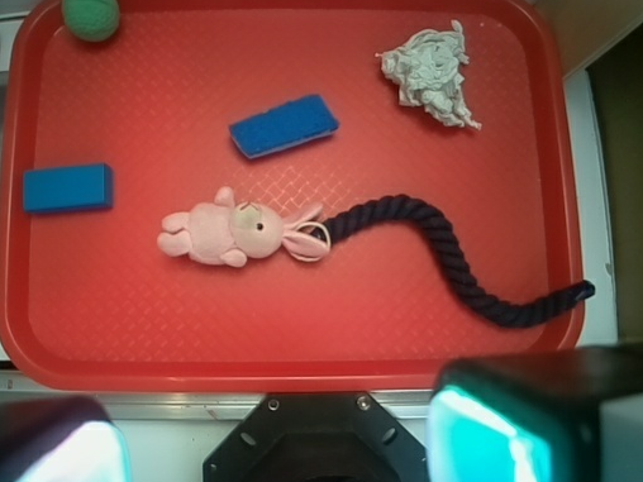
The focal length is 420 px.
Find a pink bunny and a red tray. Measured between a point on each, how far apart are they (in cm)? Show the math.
Pink bunny: pixel (228, 232), depth ≈ 25.9 cm
Red tray: pixel (279, 343), depth ≈ 28.4 cm
Offset across the image ≈ 7.9 cm
Depth offset = 28.4 - 25.9 = 2.5 cm
Total distance = √(offset across the image² + depth offset²) = √(7.9² + 2.5²) = 8.3 cm
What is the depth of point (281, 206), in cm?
29.1
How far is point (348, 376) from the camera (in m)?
0.27
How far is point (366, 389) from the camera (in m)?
0.27
